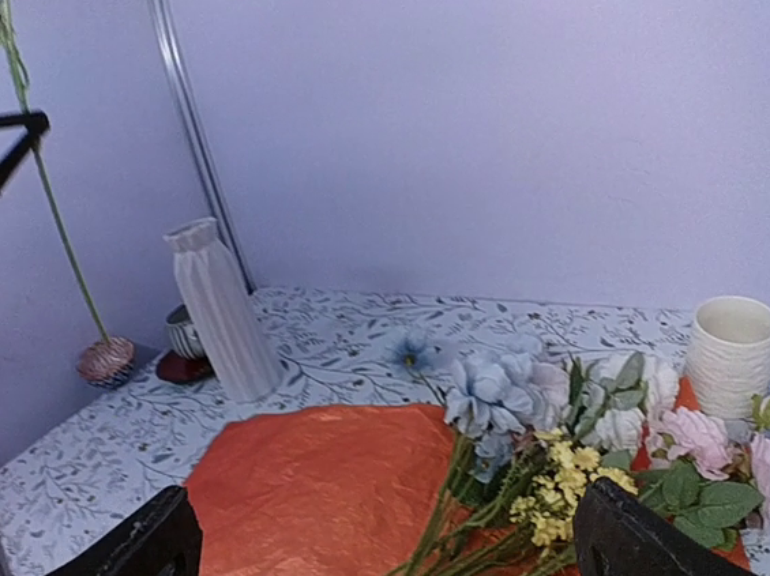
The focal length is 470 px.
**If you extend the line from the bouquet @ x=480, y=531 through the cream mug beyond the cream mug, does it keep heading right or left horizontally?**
right

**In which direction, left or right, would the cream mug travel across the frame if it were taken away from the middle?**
right

